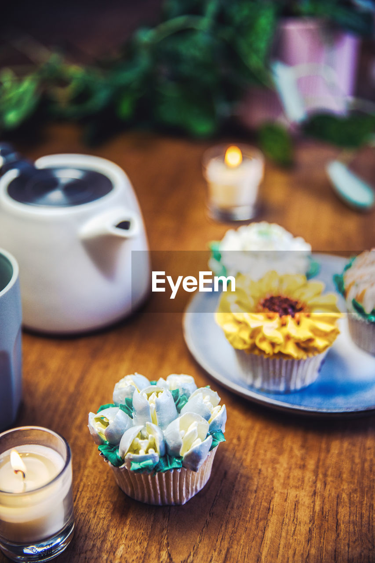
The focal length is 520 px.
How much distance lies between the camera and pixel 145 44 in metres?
1.02

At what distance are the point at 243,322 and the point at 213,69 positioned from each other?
672 millimetres

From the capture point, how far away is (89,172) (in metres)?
0.61

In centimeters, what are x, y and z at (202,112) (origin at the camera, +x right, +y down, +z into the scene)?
(3, -34, 103)

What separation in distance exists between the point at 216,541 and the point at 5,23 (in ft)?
5.91

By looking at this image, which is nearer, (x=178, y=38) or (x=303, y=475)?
(x=303, y=475)

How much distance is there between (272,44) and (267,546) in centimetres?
84

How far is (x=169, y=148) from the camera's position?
3.44 ft

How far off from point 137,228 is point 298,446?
27cm

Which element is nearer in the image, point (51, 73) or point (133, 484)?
point (133, 484)

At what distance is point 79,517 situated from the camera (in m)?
0.40

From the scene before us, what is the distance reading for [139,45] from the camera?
42.7 inches

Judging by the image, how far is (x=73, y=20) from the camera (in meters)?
1.75

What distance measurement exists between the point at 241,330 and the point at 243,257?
18cm

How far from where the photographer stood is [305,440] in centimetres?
47

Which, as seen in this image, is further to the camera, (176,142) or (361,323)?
(176,142)

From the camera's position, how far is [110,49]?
1.39 meters

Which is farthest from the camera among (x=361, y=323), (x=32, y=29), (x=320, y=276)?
(x=32, y=29)

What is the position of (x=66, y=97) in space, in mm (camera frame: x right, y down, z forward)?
(-265, -402, 1137)

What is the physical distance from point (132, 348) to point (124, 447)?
0.21 metres

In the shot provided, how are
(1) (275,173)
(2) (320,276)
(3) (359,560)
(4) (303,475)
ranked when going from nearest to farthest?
1. (3) (359,560)
2. (4) (303,475)
3. (2) (320,276)
4. (1) (275,173)

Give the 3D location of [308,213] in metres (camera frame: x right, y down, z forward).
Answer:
(0.19, -0.11, 0.83)

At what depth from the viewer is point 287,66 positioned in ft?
3.13
